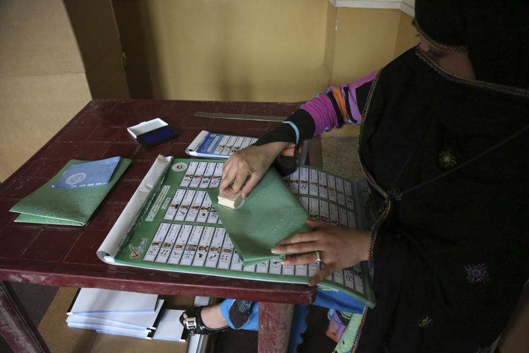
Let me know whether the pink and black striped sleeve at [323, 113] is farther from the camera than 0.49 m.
Yes.
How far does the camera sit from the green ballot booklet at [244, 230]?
It's 0.847 m away.
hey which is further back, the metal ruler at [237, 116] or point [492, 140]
The more distant is the metal ruler at [237, 116].
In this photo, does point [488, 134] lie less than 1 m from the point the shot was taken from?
Yes.
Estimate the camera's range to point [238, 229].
It's 0.850 m away.
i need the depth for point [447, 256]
Around 0.801 m.
